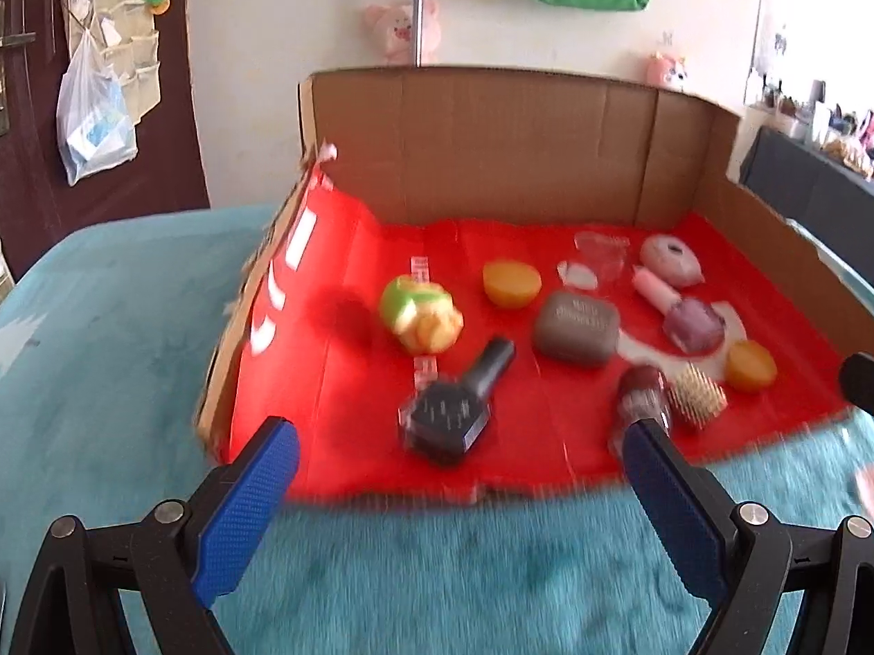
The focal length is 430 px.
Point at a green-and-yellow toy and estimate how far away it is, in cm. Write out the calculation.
Location: (421, 313)
Edge pixels: (394, 280), (448, 348)
Span in pixels = √((448 − 394)² + (348 − 280)²) = 87 px
Physical span ≈ 4.8 cm
Distance from the camera = focal length × physical span ÷ span in pixels = 430 × 4.8 ÷ 87 = 23.7 cm
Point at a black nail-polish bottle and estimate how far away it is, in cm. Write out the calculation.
Location: (456, 403)
Edge pixels: (438, 379), (490, 416)
Span in pixels = √((490 − 438)² + (416 − 379)²) = 64 px
Physical span ≈ 3.0 cm
Distance from the camera = focal length × physical span ÷ span in pixels = 430 × 3.0 ÷ 64 = 20.2 cm
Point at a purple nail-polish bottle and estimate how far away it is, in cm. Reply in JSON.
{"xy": [688, 313], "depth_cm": 25.0}
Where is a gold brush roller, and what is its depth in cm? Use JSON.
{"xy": [698, 397], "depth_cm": 19.2}
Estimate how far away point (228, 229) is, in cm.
36.2
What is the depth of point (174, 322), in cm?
25.3
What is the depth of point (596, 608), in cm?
13.1
